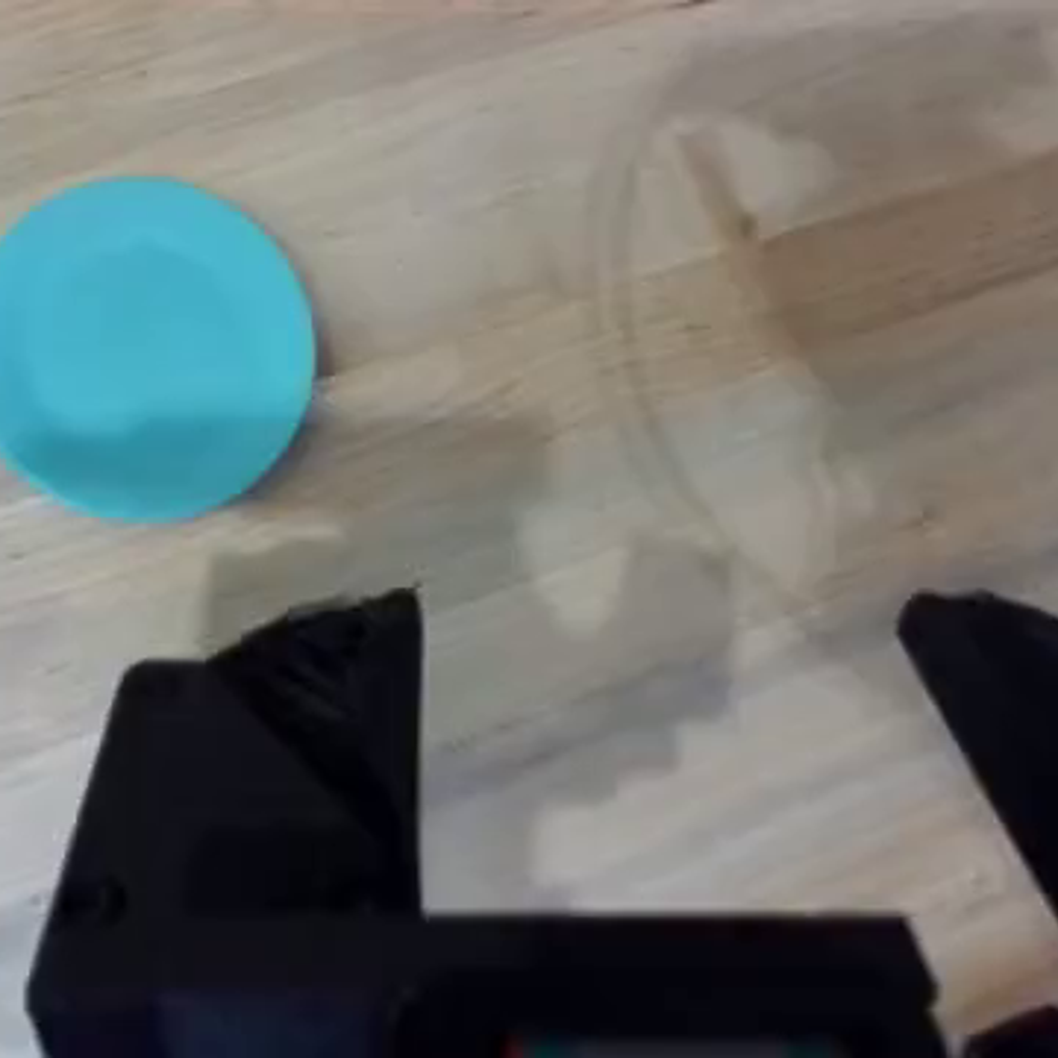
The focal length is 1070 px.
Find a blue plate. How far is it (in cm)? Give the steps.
Position in the image: (139, 312)
Endpoints: (139, 180), (139, 518)
Span in the image = 518 - 180 = 338 px
Actual span ≈ 11.3 cm
Depth = focal length * actual span / span in the image = 1070 * 11.3 / 338 = 35.8 cm
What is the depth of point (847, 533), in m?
0.406
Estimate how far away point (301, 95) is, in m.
0.375
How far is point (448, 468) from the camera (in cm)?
38.4
